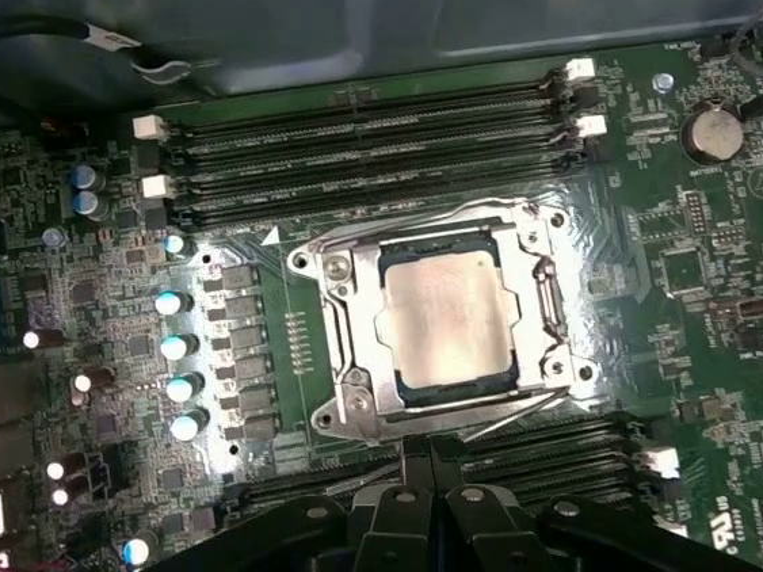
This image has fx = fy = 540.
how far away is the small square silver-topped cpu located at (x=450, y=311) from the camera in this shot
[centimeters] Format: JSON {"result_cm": 18.4}
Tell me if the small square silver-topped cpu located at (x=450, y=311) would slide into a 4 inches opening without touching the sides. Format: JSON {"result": true}
